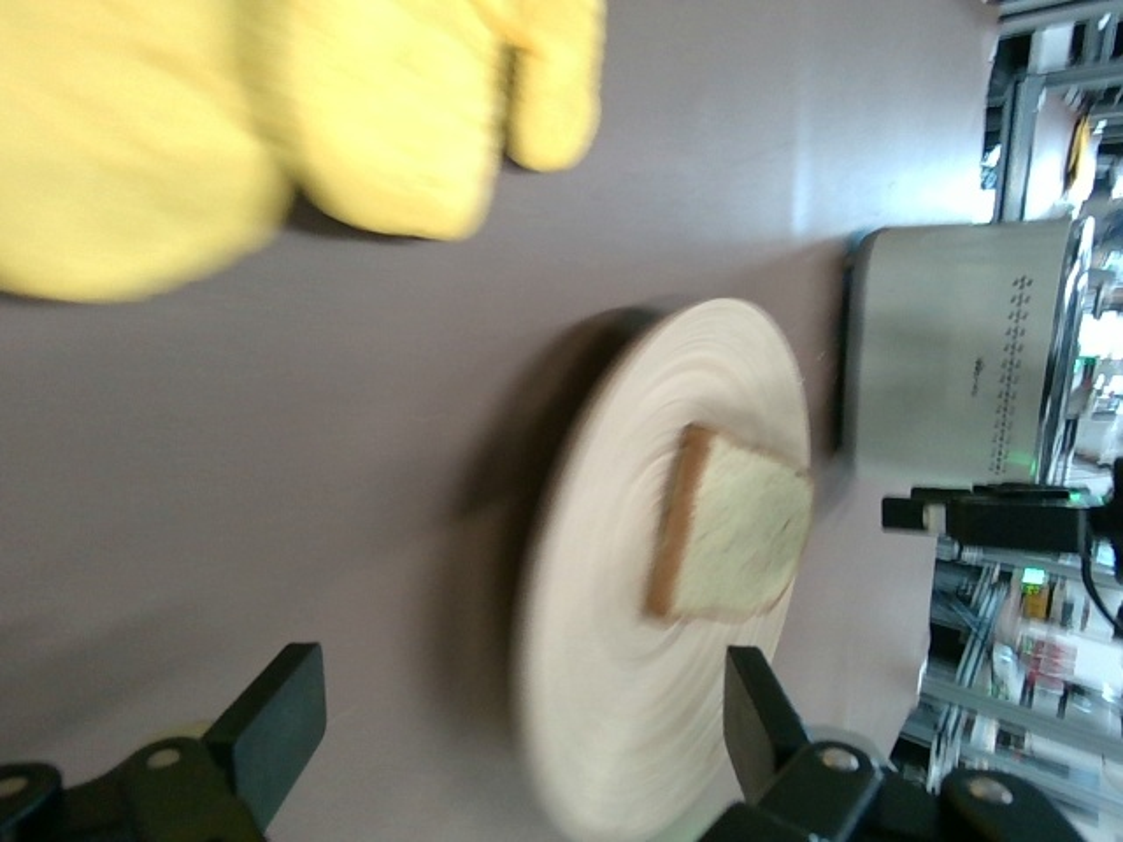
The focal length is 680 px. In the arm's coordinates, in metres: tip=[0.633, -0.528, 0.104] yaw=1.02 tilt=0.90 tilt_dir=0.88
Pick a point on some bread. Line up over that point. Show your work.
Bread: pixel (739, 504)
Spot straight below the gripper: (295, 579)
Gap right in the image ≈ 0.276 m
Gap up in the image ≈ -0.039 m (measured parallel to the ground, though from here the point appears above the landing spot)
Image right, in the arm's axes = (cos(yaw), sin(yaw)) = (cos(1.02), sin(1.02)) = (0.523, 0.852)
Image up, in the arm's axes = (-sin(yaw), cos(yaw)) = (-0.852, 0.523)
Move = gap right × image right + gap up × image up = 0.276 × (0.523, 0.852) + (-0.039) × (-0.852, 0.523) = (0.178, 0.215) m
Target = tip + move = (0.633, -0.528) + (0.178, 0.215) = (0.811, -0.313) m
Distance to move = √(0.178² + 0.215²) = 0.279 m
Lined up before moving (within 0.02 m)? 0.279 ≥ 0.02, so no
